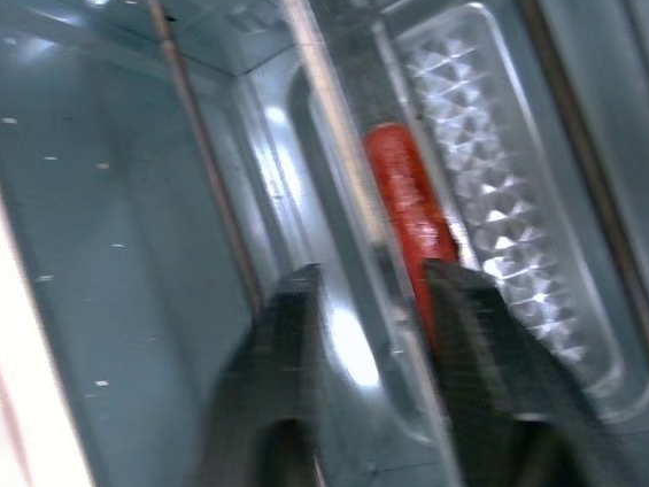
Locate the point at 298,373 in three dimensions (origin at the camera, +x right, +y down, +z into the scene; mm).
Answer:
(-4, 19, 66)

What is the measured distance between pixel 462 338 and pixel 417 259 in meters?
0.033

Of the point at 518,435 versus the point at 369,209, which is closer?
the point at 518,435

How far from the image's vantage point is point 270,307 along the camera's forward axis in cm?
7.8

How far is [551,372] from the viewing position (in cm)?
6.5

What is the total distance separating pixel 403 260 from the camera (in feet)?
0.336

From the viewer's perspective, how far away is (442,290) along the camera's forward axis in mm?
82

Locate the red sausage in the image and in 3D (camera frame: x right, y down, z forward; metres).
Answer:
(404, 191), at (0.019, -0.012, 0.108)

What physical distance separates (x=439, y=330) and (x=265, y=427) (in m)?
0.039

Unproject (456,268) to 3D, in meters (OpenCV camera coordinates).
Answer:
(0.026, 0.005, 0.088)

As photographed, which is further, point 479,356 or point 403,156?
point 403,156

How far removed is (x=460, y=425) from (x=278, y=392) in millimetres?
34

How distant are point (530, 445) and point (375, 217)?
52 mm

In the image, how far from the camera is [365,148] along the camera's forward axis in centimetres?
10.1

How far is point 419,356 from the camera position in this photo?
93mm

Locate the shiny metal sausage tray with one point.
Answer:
[491,196]

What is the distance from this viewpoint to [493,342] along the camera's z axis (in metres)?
0.069

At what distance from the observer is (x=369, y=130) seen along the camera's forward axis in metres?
0.111
